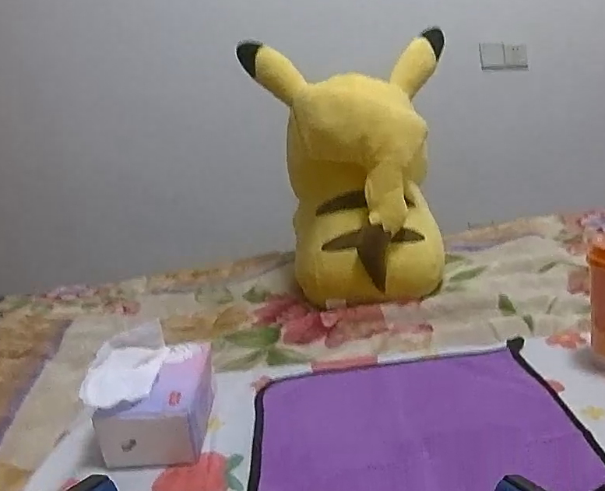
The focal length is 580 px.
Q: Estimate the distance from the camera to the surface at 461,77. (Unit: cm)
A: 184
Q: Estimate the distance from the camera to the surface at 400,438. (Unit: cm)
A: 49
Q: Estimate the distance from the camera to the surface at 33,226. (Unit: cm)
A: 187
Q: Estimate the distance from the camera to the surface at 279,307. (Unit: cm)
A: 94
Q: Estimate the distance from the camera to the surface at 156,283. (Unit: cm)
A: 112
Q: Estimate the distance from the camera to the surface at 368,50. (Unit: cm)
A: 181
